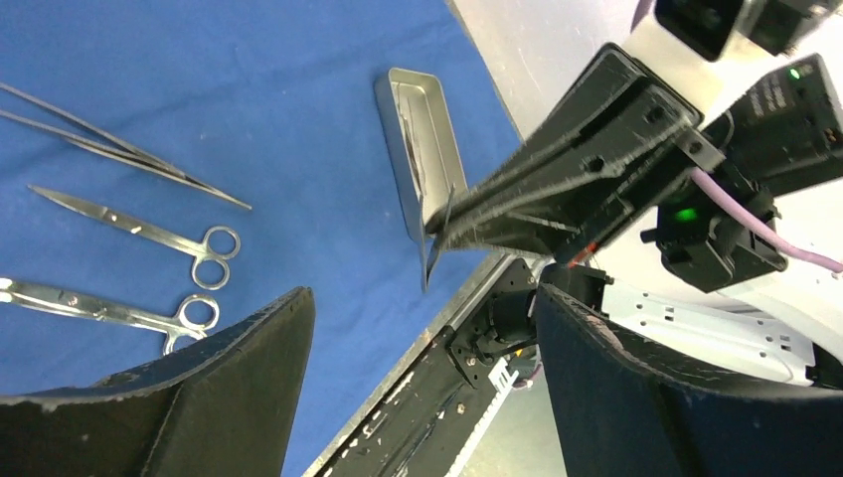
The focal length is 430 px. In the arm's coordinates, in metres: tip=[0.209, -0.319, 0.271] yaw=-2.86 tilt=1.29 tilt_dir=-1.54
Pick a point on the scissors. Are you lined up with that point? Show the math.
Scissors: at (94, 211)
Spot straight below the gripper: (209, 340)
Gap right in the image ≈ -0.088 m
Gap up in the image ≈ 0.083 m
Image right, in the arm's axes = (cos(yaw), sin(yaw)) = (cos(-2.86), sin(-2.86)) = (-0.961, -0.278)
Image up, in the arm's axes = (-sin(yaw), cos(yaw)) = (0.278, -0.961)
Move = gap right × image right + gap up × image up = -0.088 × (-0.961, -0.278) + 0.083 × (0.278, -0.961) = (0.108, -0.055) m
Goal = tip + move = (0.209, -0.319) + (0.108, -0.055) = (0.317, -0.374) m
Distance to move = √(0.108² + (-0.055)²) = 0.121 m
Lined up (within 0.02 m)? 0.121 ≥ 0.02, so no
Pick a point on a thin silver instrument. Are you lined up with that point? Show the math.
Thin silver instrument: at (127, 153)
Spot straight below the gripper: (209, 340)
Gap right in the image ≈ -0.078 m
Gap up in the image ≈ 0.130 m
Image right, in the arm's axes = (cos(yaw), sin(yaw)) = (cos(-2.86), sin(-2.86)) = (-0.961, -0.278)
Image up, in the arm's axes = (-sin(yaw), cos(yaw)) = (0.278, -0.961)
Move = gap right × image right + gap up × image up = -0.078 × (-0.961, -0.278) + 0.130 × (0.278, -0.961) = (0.111, -0.103) m
Goal = tip + move = (0.209, -0.319) + (0.111, -0.103) = (0.320, -0.422) m
Distance to move = √(0.111² + (-0.103)²) = 0.151 m
Lined up (within 0.02 m)? 0.151 ≥ 0.02, so no
